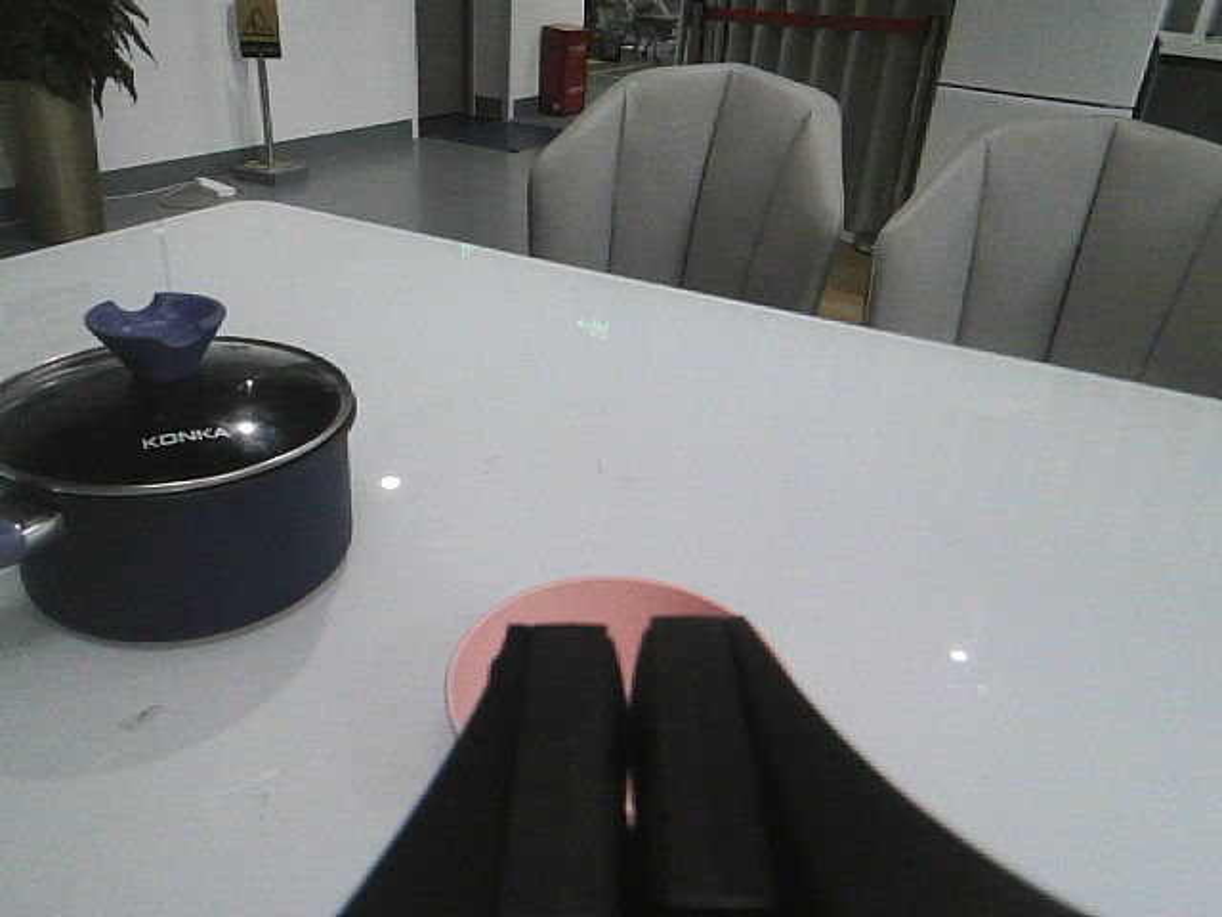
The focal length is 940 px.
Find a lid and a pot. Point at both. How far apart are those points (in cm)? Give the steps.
Lid: pixel (86, 425), depth ≈ 43.7 cm
Pot: pixel (176, 488), depth ≈ 40.5 cm
Offset in the image plane ≈ 6.2 cm
Depth offset = 43.7 - 40.5 = 3.2 cm
Distance = sqrt(offset in the image plane^2 + depth offset^2) = sqrt(6.2^2 + 3.2^2) = 7.0 cm
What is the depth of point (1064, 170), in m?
1.228
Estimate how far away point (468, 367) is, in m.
0.766
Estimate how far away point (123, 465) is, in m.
0.415
